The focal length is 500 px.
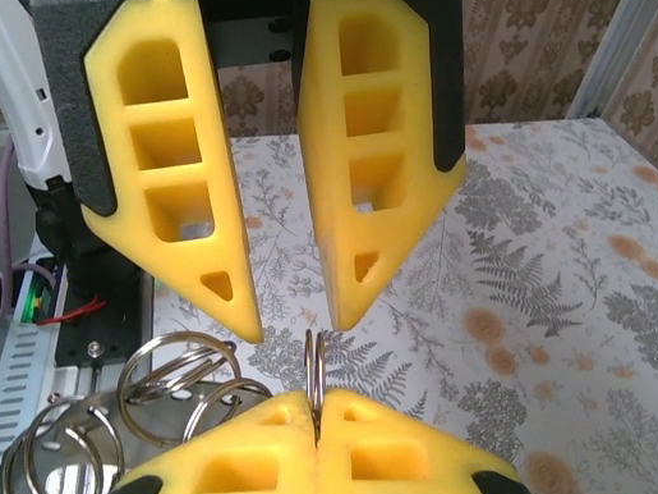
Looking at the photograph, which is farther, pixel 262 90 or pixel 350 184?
pixel 262 90

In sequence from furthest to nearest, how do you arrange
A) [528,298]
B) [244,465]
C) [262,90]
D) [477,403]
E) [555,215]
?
[262,90], [555,215], [528,298], [477,403], [244,465]

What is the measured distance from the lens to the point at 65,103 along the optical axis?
0.263ft

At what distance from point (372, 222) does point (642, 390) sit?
1.620 ft

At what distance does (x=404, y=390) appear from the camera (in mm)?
452

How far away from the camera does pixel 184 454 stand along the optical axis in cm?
7.0

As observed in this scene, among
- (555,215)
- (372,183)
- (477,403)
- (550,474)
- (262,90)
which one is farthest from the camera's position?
(262,90)

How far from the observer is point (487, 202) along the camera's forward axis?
0.647m

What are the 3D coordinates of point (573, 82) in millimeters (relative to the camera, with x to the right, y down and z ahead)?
(421, -284, 861)

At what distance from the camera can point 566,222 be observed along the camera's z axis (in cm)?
63.4

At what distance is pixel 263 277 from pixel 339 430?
1.494 feet

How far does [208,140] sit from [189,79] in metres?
0.010

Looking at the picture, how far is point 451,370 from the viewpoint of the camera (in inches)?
18.54

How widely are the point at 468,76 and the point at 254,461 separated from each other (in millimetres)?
827

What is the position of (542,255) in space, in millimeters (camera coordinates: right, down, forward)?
(247, 9, 589)

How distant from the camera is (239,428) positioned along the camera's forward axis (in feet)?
0.254

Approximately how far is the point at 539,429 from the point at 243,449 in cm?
43.2

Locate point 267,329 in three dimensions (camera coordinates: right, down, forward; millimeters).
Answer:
(-59, 79, 482)

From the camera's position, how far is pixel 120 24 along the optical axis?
7.9cm

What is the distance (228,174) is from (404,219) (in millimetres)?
33

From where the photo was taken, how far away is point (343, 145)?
89mm

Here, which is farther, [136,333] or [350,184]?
[136,333]

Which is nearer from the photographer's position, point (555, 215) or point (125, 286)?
point (125, 286)
